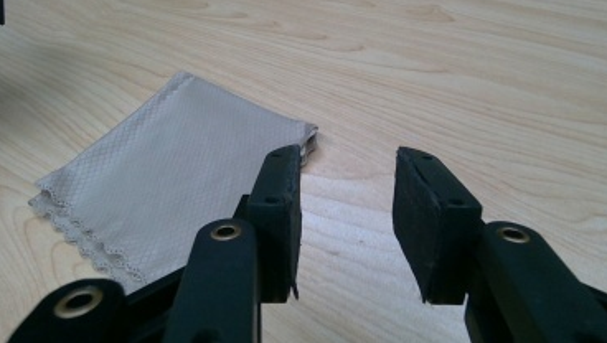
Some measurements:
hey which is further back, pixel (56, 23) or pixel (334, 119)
Farther: pixel (56, 23)
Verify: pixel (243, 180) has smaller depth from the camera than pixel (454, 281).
no
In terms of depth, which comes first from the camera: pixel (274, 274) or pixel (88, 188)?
I'd say pixel (274, 274).
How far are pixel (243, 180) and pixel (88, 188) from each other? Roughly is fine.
Around 9 centimeters, point to point.
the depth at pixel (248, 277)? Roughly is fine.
Maybe 6 centimeters.
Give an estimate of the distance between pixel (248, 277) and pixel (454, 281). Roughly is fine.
They're about 4 centimeters apart.
